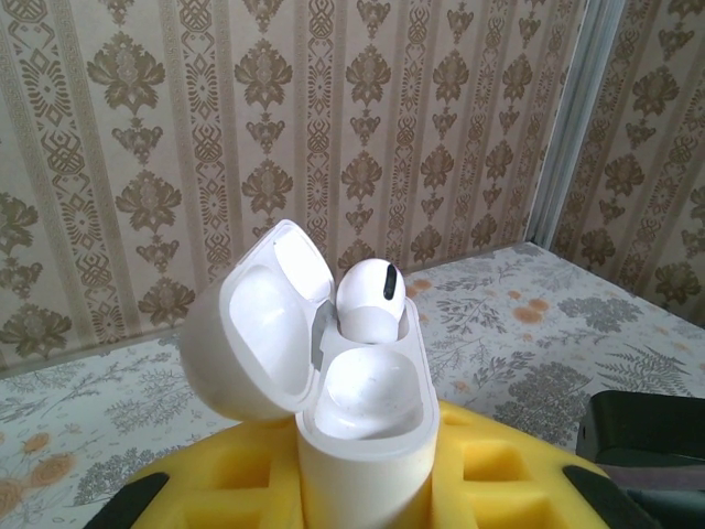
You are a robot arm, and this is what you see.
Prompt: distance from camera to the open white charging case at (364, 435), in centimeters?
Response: 6.2 centimeters

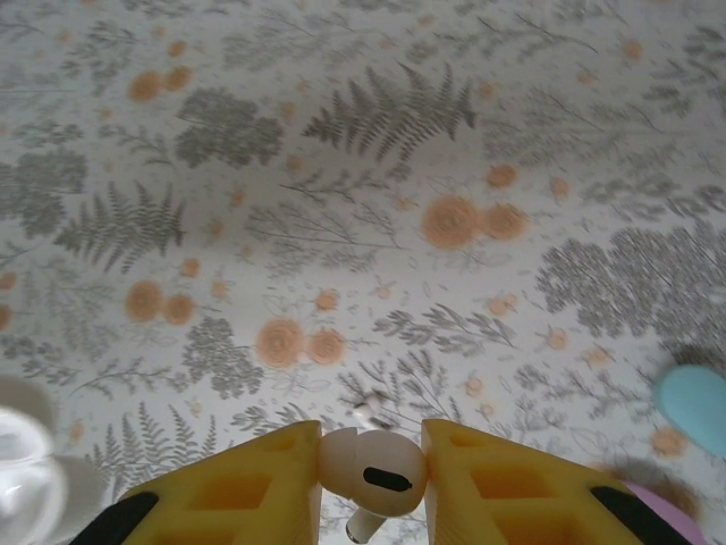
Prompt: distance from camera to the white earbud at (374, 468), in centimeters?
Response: 8.3 centimeters

